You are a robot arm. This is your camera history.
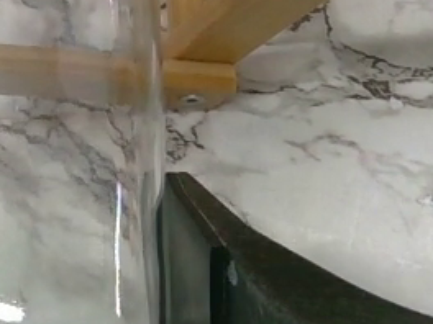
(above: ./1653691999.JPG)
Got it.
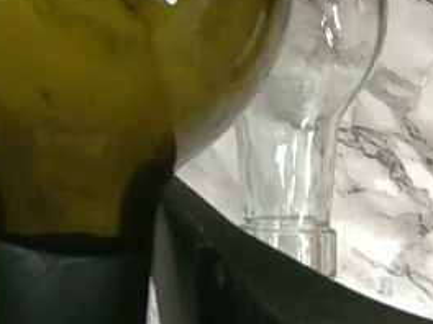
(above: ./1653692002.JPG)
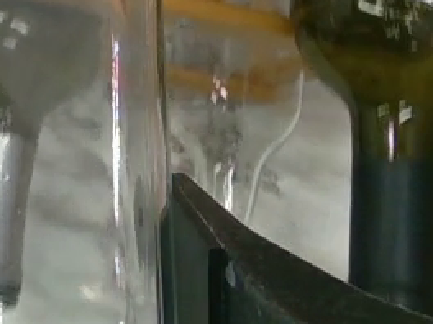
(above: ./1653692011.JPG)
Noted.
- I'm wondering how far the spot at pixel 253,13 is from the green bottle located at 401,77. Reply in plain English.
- It comes to 0.063 meters.
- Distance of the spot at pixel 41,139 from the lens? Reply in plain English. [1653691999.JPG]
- I'd say 0.117 meters.
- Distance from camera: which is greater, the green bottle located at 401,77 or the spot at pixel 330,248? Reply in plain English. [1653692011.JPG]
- The spot at pixel 330,248 is more distant.
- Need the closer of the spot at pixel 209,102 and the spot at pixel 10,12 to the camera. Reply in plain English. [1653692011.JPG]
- That would be the spot at pixel 10,12.
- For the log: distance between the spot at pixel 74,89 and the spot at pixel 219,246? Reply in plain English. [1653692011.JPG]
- About 0.034 meters.
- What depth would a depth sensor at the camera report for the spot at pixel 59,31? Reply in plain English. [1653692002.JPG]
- It's roughly 0.104 meters from the lens.
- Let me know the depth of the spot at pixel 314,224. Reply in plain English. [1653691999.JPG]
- About 0.213 meters from the camera.
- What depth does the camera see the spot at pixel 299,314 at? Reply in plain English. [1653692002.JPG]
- Around 0.080 meters.
